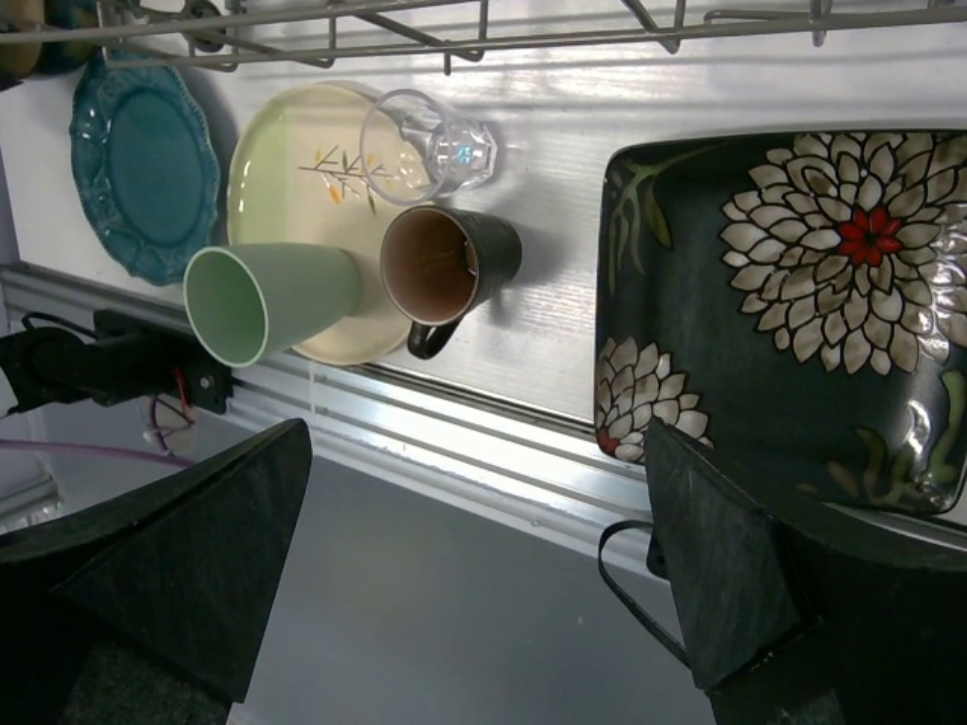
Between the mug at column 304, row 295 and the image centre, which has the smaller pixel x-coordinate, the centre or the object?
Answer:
the object
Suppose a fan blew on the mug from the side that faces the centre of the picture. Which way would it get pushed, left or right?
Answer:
left
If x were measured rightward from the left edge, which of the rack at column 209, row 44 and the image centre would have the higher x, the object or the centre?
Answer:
the centre
